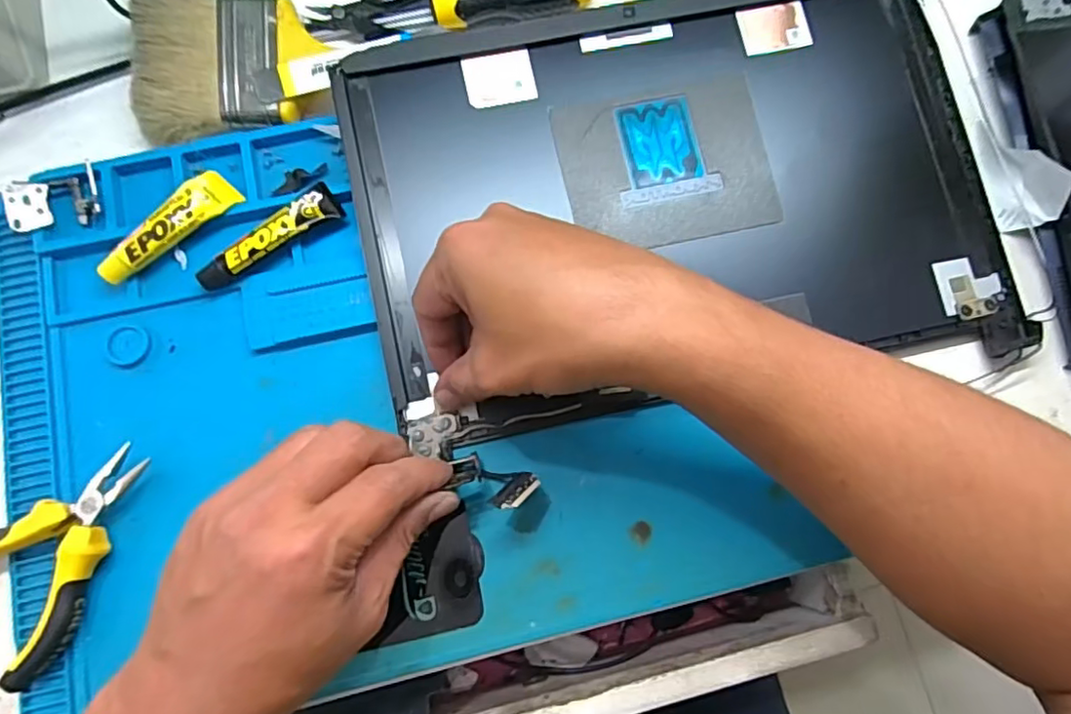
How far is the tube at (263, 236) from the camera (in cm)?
34.1
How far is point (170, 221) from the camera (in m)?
0.332
